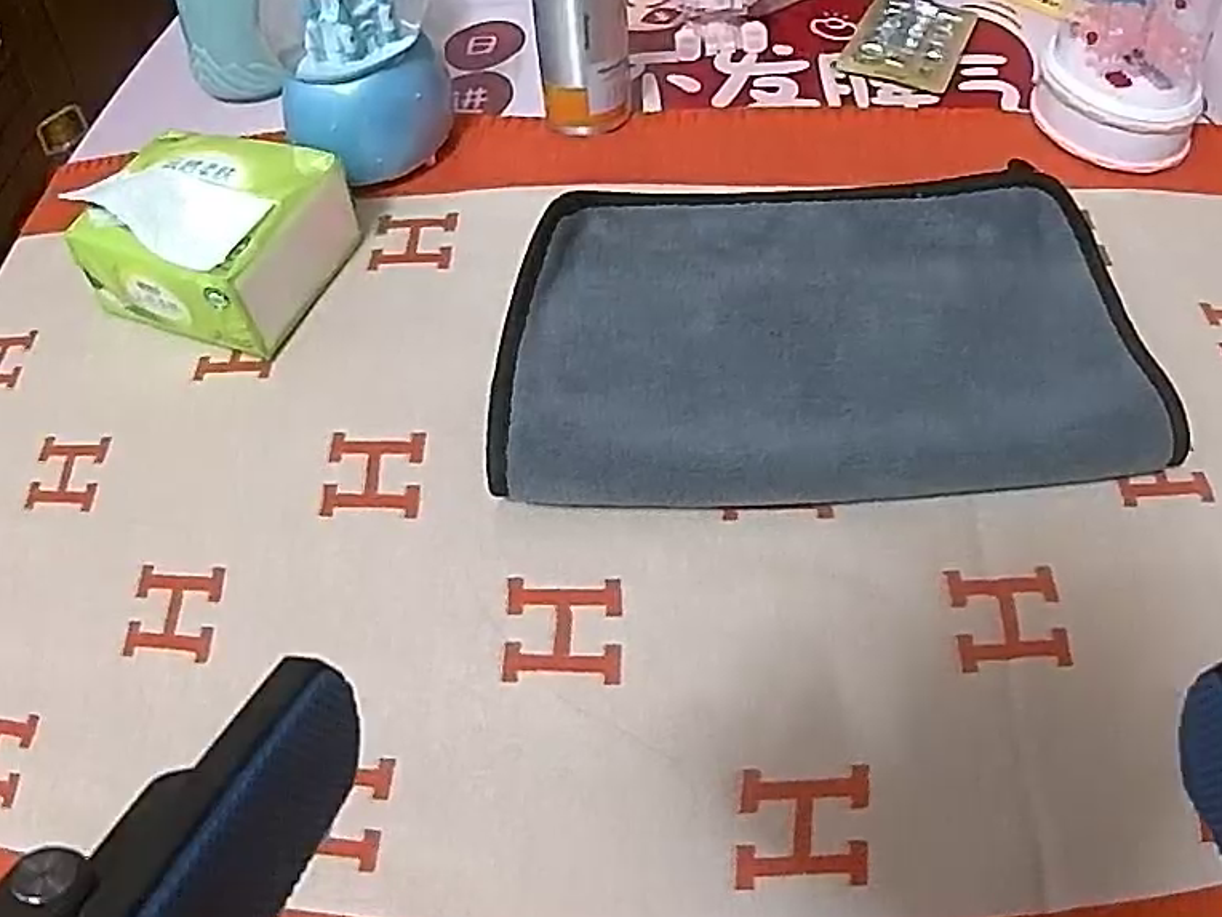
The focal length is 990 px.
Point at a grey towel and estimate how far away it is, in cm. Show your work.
Position in the image: (821, 338)
Opposite edges: (496, 361), (1132, 324)
Size in the image = sqrt((1132 - 496)^2 + (361 - 324)^2) = 637 px
Physical size: about 29.6 cm
Depth = focal length * physical size / size in the image = 990 * 29.6 / 637 = 46.0 cm
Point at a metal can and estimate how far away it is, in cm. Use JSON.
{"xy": [583, 32], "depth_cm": 50.9}
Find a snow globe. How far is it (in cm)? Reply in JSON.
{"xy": [357, 66], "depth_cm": 48.0}
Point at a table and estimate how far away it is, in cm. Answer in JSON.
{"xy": [861, 908], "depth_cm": 30.3}
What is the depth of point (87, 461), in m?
0.406
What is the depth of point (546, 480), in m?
0.383
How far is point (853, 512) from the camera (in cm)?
40.3
